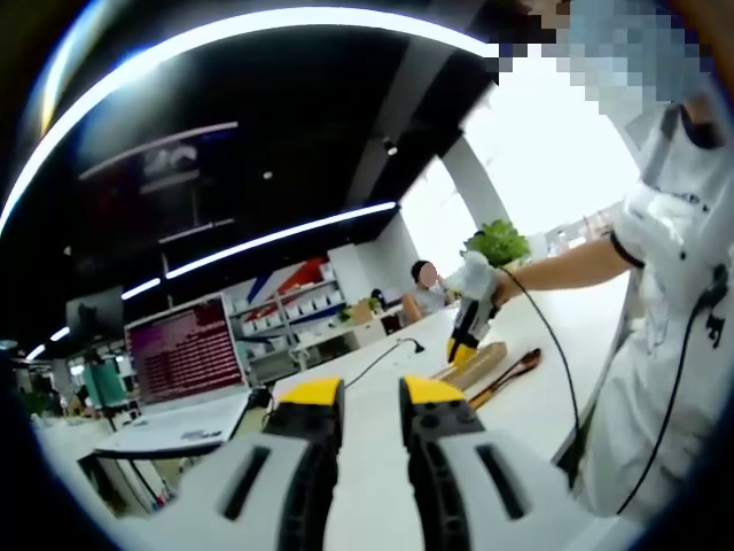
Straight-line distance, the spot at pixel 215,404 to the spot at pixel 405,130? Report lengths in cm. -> 328
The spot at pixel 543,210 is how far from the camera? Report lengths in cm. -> 220
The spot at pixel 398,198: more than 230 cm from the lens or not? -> yes
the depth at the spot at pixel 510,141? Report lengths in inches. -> 87
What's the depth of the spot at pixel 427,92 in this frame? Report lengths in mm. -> 2197
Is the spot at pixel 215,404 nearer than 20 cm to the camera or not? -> no
